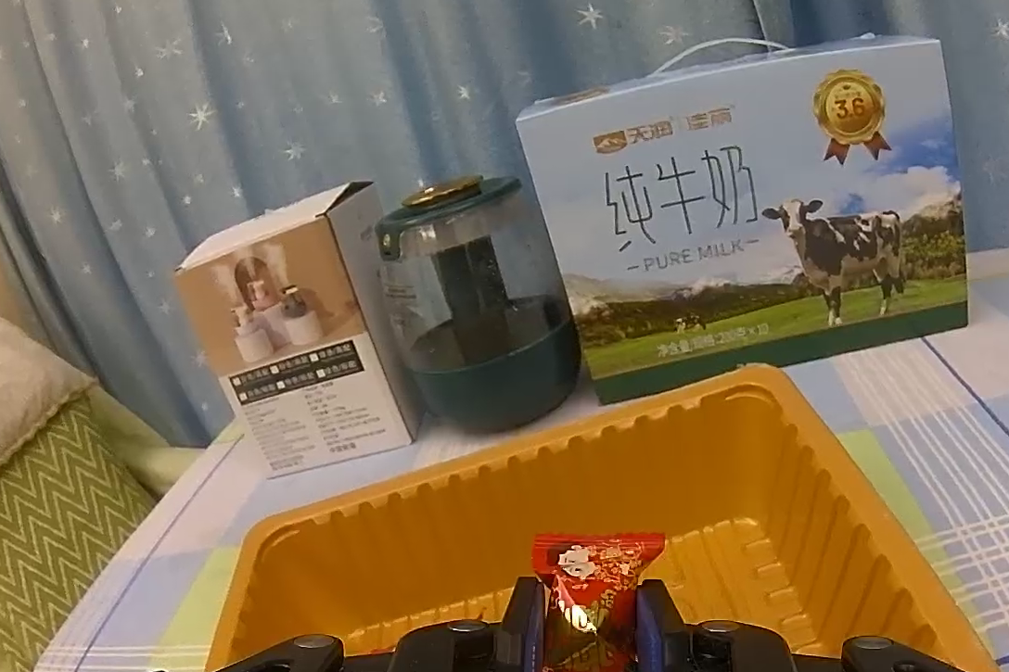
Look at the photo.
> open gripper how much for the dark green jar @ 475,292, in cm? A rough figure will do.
12 centimetres, roughly.
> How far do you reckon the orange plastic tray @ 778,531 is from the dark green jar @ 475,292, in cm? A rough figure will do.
Around 24 centimetres.
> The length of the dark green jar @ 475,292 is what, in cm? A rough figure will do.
About 17 centimetres.
